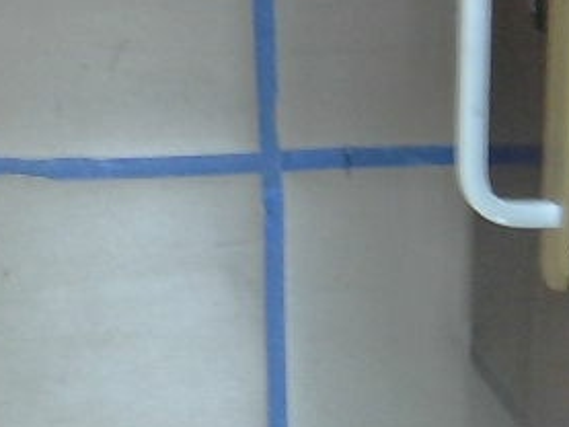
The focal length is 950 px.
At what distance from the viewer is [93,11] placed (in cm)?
44.9

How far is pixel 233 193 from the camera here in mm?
462

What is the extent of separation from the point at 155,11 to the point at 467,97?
0.628 feet

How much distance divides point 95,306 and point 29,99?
10.5cm

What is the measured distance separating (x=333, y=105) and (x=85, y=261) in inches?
5.61

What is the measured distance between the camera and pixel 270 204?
0.463m

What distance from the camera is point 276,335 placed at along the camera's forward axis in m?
0.472

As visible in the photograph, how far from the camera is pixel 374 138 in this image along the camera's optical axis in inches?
18.11

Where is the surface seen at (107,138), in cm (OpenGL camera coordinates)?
(-8.5, 3.6, -45.7)

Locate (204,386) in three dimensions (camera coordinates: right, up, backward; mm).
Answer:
(-40, -88, -475)

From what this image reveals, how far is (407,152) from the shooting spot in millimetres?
461

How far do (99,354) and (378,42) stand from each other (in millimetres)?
204

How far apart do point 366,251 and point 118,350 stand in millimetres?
133

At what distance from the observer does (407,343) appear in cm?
47.4

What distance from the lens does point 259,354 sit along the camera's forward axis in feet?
1.552

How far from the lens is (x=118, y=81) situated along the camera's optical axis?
1.487ft

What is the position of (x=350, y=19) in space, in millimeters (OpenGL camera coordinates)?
(30, 90, -452)
